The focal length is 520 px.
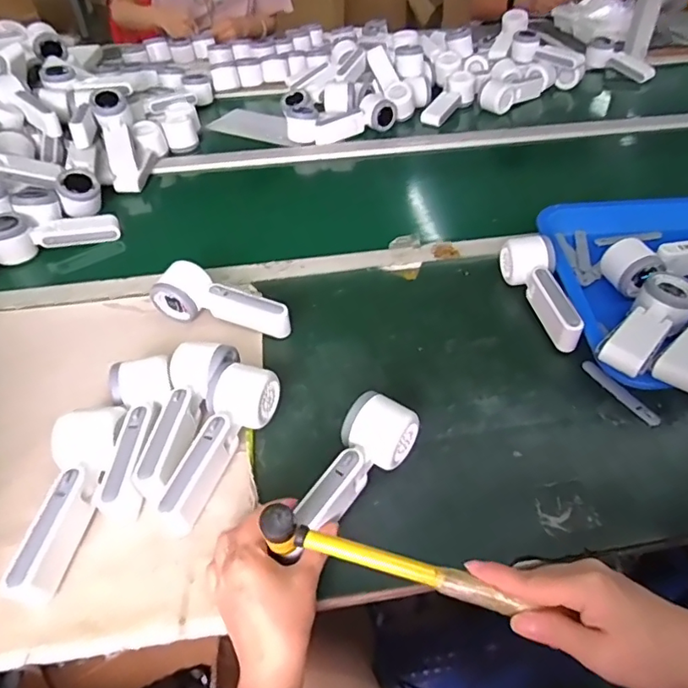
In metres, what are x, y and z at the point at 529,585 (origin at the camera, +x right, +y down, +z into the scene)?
(0.124, 0.160, 0.345)

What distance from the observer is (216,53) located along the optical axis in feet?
4.397

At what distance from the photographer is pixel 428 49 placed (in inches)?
46.00

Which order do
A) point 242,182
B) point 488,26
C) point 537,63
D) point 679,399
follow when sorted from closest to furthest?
point 679,399 → point 242,182 → point 537,63 → point 488,26

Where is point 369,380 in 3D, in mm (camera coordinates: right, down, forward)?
(29, 40, 569)

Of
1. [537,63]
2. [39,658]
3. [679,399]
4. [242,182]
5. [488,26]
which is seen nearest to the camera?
[39,658]

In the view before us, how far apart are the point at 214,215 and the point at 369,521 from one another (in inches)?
28.20

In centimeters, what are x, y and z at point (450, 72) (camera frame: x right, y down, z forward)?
(22.8, -57.7, 108.9)

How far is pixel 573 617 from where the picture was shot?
33.1cm

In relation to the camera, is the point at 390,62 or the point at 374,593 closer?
the point at 374,593

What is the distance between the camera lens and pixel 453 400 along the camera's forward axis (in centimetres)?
55.1

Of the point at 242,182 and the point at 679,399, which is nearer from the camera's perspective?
the point at 679,399

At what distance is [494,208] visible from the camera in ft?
5.849

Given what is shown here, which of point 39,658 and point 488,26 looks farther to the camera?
point 488,26

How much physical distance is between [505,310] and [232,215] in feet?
1.903

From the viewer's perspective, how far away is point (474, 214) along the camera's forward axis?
1.837m

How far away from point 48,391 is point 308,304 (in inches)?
12.02

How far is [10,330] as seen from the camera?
2.149 ft

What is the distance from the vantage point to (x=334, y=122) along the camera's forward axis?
39.98 inches

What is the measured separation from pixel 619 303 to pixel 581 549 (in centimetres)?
32.4

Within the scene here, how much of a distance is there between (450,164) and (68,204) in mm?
1242

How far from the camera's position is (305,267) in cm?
72.3

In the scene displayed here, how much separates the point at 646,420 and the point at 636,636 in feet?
0.856
